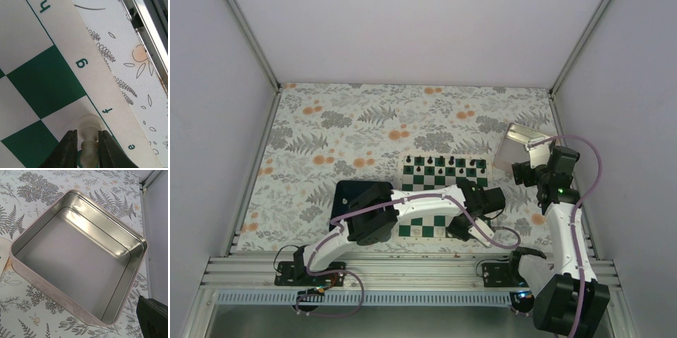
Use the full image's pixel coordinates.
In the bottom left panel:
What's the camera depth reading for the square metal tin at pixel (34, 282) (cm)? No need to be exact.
23 cm.
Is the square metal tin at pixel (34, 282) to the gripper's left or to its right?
Left.
